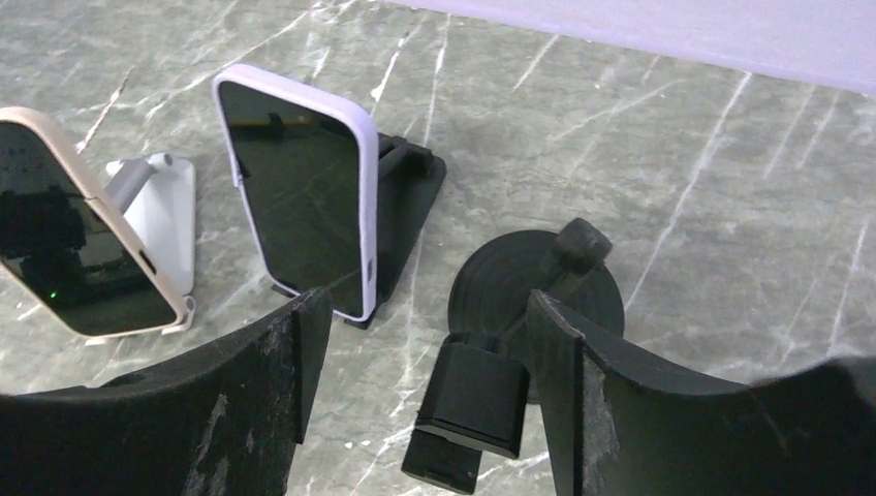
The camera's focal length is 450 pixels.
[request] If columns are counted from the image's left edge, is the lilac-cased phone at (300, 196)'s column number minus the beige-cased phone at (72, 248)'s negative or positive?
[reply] Positive.
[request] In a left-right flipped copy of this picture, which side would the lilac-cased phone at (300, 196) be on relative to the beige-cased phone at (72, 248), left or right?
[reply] Left.
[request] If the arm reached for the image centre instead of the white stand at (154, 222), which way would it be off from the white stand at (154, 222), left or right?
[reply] Right.
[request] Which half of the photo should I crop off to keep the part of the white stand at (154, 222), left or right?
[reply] Right.
